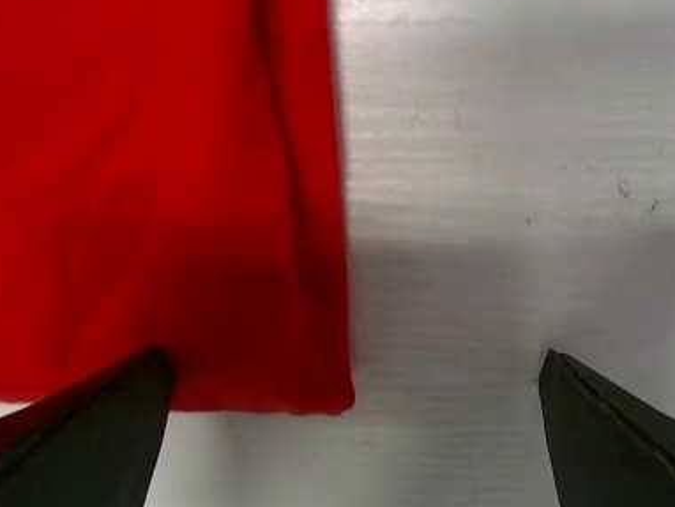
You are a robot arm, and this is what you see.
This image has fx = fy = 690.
Estimate how far from the lens pixel <486, 405> is.
Answer: 152 millimetres
What's the z-distance of pixel <317, 59> from the camera?
Answer: 132 millimetres
Camera distance of pixel <416, 484>?
Answer: 163 millimetres
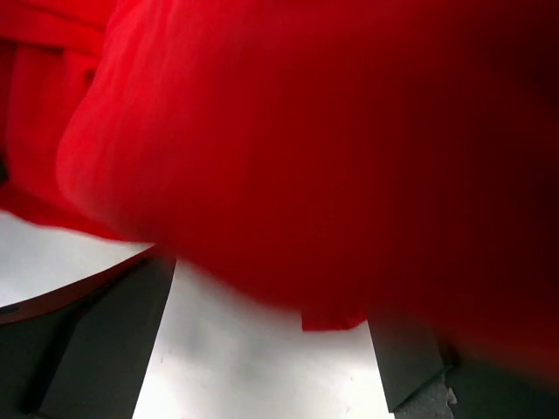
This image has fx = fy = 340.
Estimate how far from the lens pixel <380, 389> is.
Answer: 193 millimetres
What's the z-distance of pixel <408, 353> from the camera?
Answer: 95 millimetres
Camera distance of pixel <19, 127>?
Answer: 159 millimetres
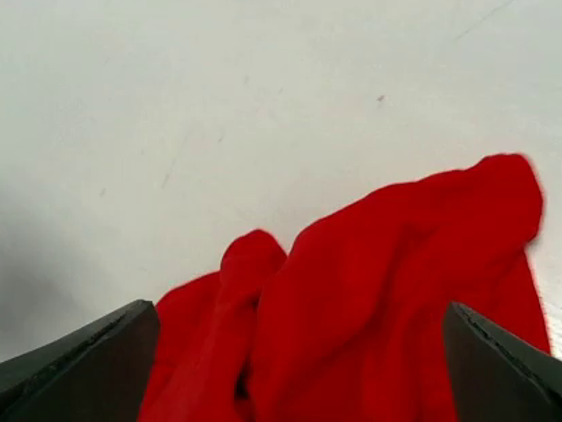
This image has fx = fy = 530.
Estimate how far from the lens pixel <388, 370> is.
Answer: 303 millimetres
What's the z-distance of pixel <475, 185> from the camera?
Answer: 363 millimetres
Camera distance of pixel <334, 338>?
Answer: 275 millimetres
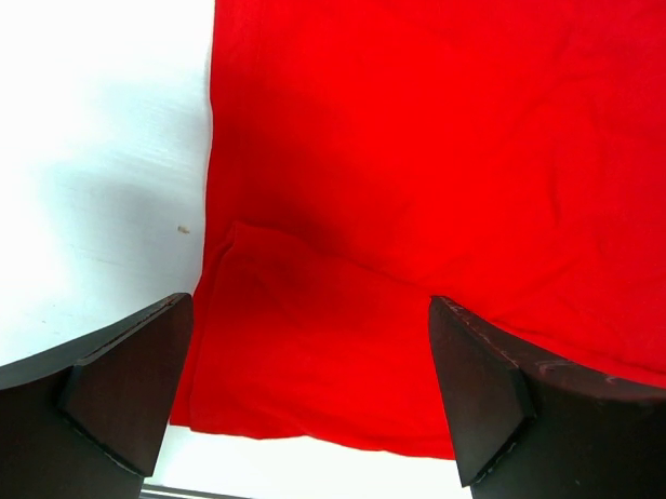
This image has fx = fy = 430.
Estimate how far from the lens pixel <640, 273> is.
Answer: 275 millimetres
What's the z-distance of pixel <170, 26> from the camera?
Answer: 177 millimetres
Camera distance of pixel <373, 97>?
Answer: 203 millimetres
